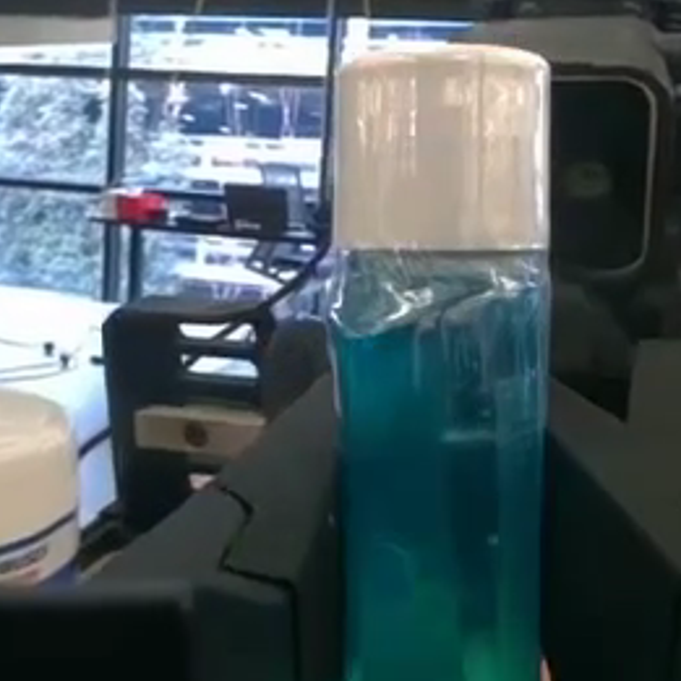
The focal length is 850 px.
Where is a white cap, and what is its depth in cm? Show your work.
Location: (437, 150)
Edge pixels: (335, 147), (549, 147)
Span in the image = 549 - 335 = 214 px
Actual span ≈ 2.3 cm
Depth = focal length · actual span / span in the image = 850 · 2.3 / 214 = 9.1 cm
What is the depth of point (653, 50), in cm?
16.2
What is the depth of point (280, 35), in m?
4.649
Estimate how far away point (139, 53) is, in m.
4.886
